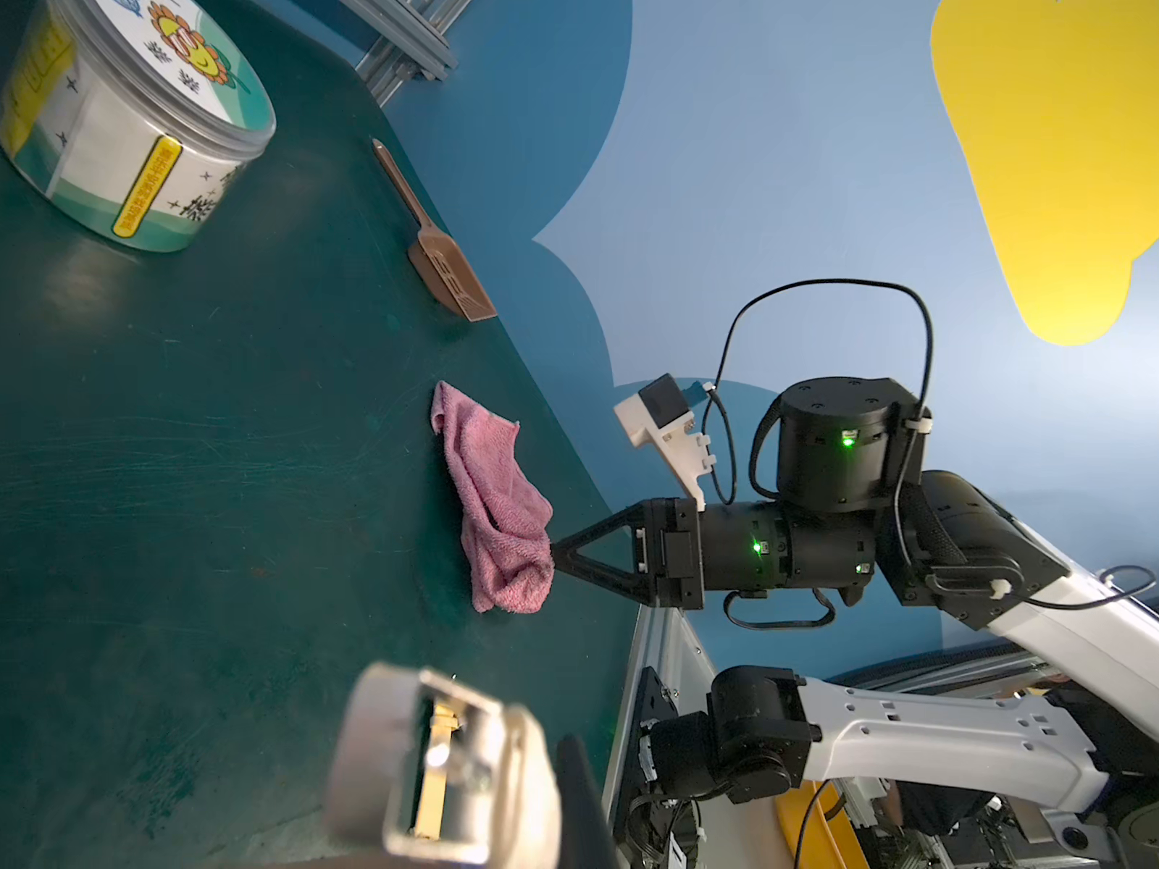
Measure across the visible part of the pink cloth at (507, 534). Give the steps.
Physical span ≈ 16.8 cm
Edge pixels: (477, 403), (525, 612)
Apparent span = √((525 − 477)² + (612 − 403)²) = 214 px
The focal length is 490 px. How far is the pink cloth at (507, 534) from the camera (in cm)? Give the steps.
Depth = focal length × physical span ÷ apparent span = 490 × 16.8 ÷ 214 = 38.5 cm
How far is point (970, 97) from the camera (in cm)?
46.8
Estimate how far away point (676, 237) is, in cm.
57.9
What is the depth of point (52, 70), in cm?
19.2
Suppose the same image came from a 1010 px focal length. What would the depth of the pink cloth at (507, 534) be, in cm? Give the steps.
Depth = focal length × physical span ÷ apparent span = 1010 × 16.8 ÷ 214 = 79.3 cm
